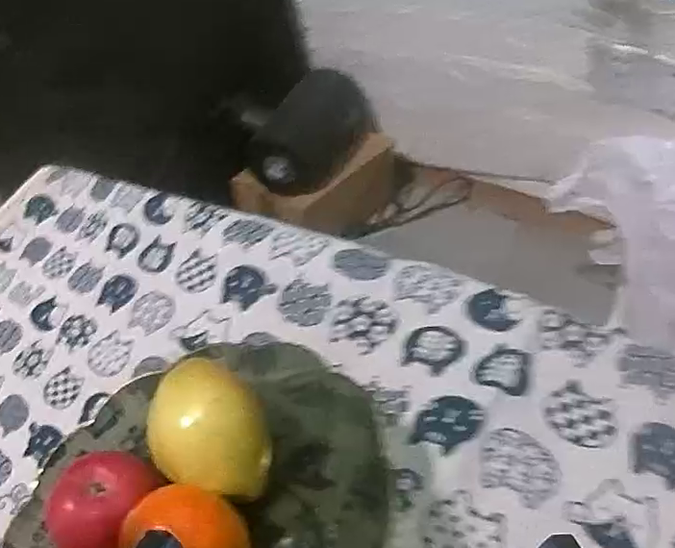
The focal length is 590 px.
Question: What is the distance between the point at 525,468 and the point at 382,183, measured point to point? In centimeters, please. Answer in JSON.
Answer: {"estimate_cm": 78.5}

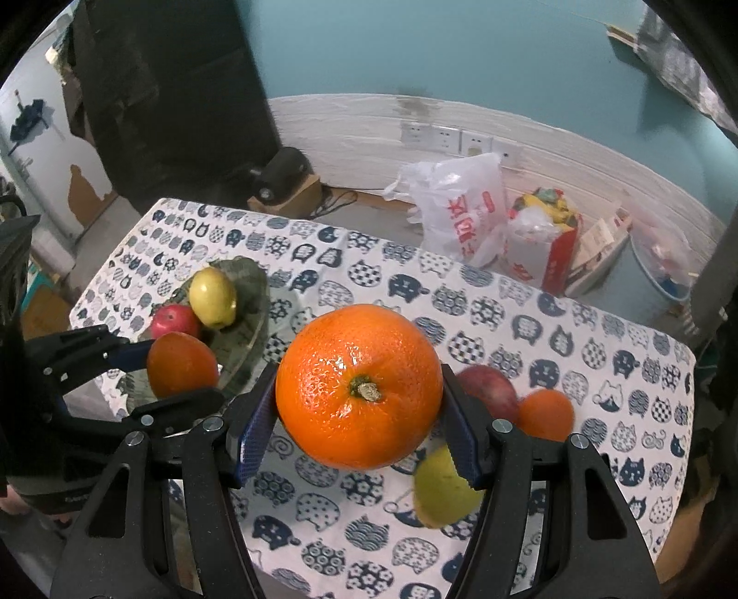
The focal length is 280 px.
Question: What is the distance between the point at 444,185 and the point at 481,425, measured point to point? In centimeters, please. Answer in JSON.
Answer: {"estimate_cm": 66.4}

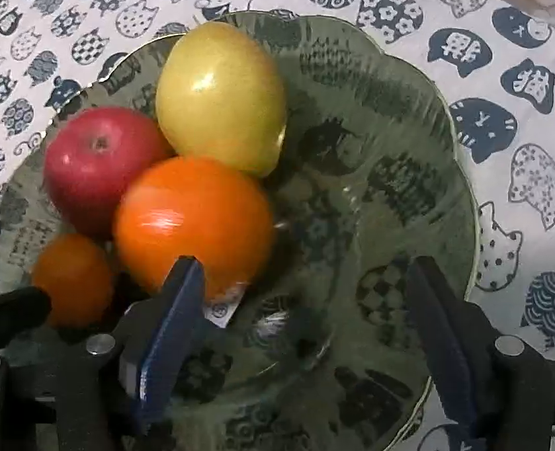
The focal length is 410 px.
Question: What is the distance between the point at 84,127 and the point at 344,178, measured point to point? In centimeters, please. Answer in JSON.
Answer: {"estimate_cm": 13.3}

